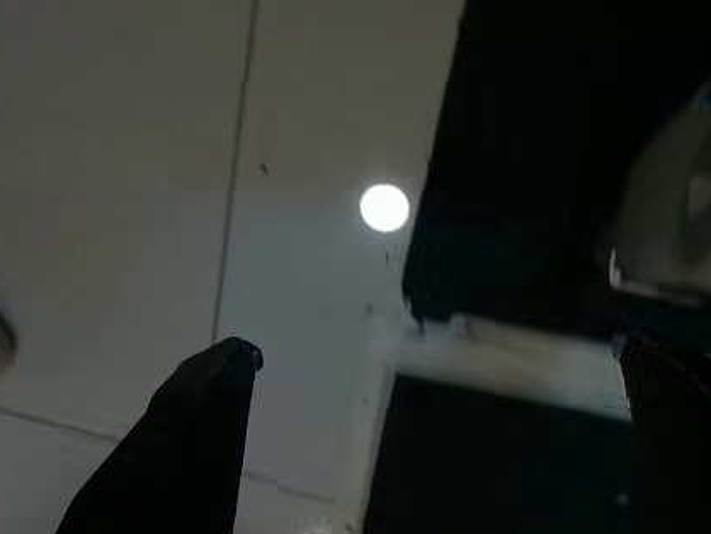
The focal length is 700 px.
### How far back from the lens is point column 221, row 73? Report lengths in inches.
Around 24.3 inches.

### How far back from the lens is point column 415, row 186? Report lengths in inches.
Around 23.5 inches.

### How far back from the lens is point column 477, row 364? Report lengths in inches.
Around 24.0 inches.

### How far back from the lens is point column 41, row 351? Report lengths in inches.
Around 27.1 inches.

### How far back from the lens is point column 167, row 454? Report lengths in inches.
Around 3.0 inches.

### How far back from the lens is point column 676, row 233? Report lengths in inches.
Around 11.4 inches.

